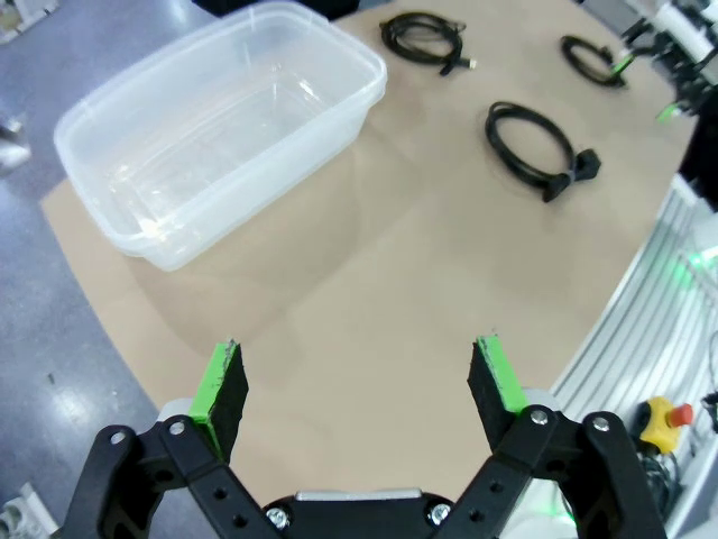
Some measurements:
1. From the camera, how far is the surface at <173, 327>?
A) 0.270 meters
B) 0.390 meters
B
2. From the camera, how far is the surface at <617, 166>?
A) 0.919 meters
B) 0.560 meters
B
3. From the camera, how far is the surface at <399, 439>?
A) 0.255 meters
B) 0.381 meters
B
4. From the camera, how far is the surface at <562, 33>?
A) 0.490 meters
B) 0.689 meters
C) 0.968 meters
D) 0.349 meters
B
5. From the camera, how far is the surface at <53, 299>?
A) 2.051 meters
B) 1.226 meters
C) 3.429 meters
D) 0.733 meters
B
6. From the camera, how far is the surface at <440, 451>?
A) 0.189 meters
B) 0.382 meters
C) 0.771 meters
B
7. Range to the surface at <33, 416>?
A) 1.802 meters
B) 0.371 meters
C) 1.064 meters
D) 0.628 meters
C
